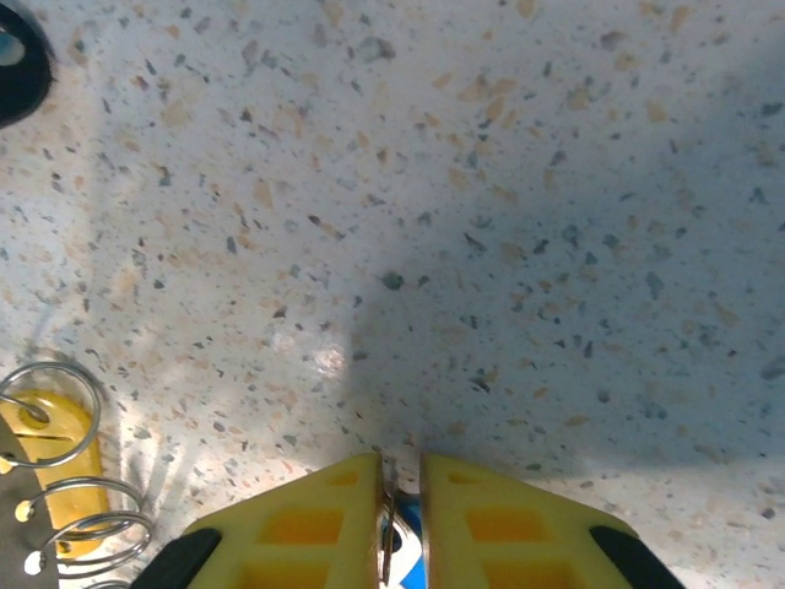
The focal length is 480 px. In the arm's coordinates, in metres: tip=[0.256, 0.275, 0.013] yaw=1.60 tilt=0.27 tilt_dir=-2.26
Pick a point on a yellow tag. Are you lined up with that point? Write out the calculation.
Yellow tag: pixel (50, 436)
Spot straight below the gripper: (404, 468)
Gap right in the image ~ -0.082 m
Gap up in the image ~ -0.001 m
Image right, in the arm's axes = (cos(yaw), sin(yaw)) = (cos(1.60), sin(1.60)) = (-0.029, 1.000)
Image up, in the arm's axes = (-sin(yaw), cos(yaw)) = (-1.000, -0.029)
Move = gap right * image right + gap up * image up = -0.082 * (-0.029, 1.000) + (-0.001) * (-1.000, -0.029) = (0.003, -0.082) m
Target = tip + move = (0.256, 0.275) + (0.003, -0.082) = (0.259, 0.193) m
Length of the move = sqrt(0.003**2 + (-0.082)**2) = 0.082 m
Lined up (within 0.02 m)? 0.082 >= 0.02, so no
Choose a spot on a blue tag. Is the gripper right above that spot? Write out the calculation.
Blue tag: pixel (405, 541)
Spot straight below the gripper: (404, 468)
Gap right in the image ~ 0.001 m
Gap up in the image ~ -0.017 m
Image right, in the arm's axes = (cos(yaw), sin(yaw)) = (cos(1.60), sin(1.60)) = (-0.029, 1.000)
Image up, in the arm's axes = (-sin(yaw), cos(yaw)) = (-1.000, -0.029)
Move = gap right * image right + gap up * image up = 0.001 * (-0.029, 1.000) + (-0.017) * (-1.000, -0.029) = (0.017, 0.001) m
Target = tip + move = (0.256, 0.275) + (0.017, 0.001) = (0.273, 0.276) m
Length of the move = sqrt(0.017**2 + 0.001**2) = 0.017 m
Lined up (within 0.02 m)? 0.017 < 0.02, so yes
